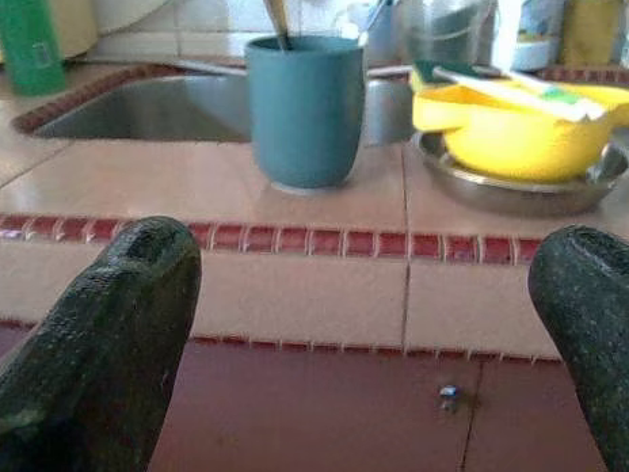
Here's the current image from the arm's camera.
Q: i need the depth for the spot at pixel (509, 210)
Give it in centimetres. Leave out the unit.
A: 32.9
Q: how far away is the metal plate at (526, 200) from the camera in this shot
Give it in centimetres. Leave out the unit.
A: 31.9
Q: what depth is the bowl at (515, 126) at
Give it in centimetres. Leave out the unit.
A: 30.9
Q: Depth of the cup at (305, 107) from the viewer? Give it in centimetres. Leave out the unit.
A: 33.0
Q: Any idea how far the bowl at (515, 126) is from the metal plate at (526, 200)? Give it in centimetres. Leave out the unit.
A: 4.4
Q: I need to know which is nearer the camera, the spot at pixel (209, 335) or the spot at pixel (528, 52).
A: spot at pixel (209, 335)
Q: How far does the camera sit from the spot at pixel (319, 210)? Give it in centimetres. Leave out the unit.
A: 34.6
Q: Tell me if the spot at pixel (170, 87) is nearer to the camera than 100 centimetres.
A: Yep.
